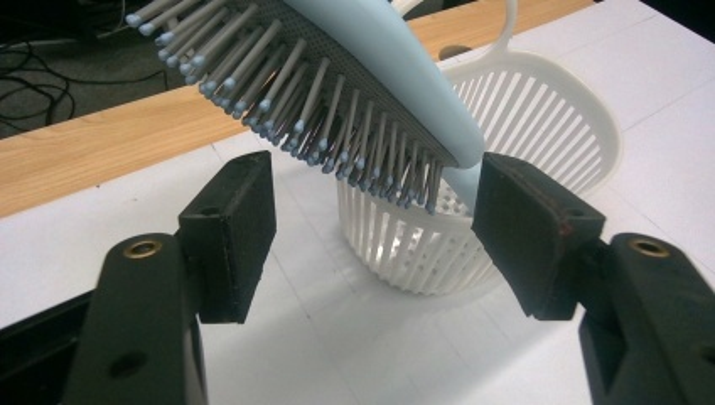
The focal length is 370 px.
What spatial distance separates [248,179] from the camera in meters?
0.09

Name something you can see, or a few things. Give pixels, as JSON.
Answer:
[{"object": "pale blue hairbrush", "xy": [354, 83]}]

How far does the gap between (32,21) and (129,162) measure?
55.84 inches

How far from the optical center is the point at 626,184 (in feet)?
0.93

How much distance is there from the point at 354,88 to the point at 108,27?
5.787 ft

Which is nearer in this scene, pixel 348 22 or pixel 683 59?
pixel 348 22

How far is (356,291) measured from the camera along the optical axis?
218 mm

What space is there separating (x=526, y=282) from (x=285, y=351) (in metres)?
0.15

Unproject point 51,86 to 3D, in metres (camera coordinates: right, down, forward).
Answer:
(-1.074, -0.407, 1.272)

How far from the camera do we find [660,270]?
0.07m

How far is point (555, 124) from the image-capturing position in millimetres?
211

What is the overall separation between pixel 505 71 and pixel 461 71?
3.1 cm

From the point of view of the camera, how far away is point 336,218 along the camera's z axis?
245 millimetres

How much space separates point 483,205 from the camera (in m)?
0.11

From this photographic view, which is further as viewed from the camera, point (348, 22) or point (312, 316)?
point (312, 316)

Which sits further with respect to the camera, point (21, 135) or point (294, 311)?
point (21, 135)

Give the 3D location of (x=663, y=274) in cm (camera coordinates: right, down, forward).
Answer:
(5.6, 1.3, 6.7)

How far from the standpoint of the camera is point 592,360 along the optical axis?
0.238 ft
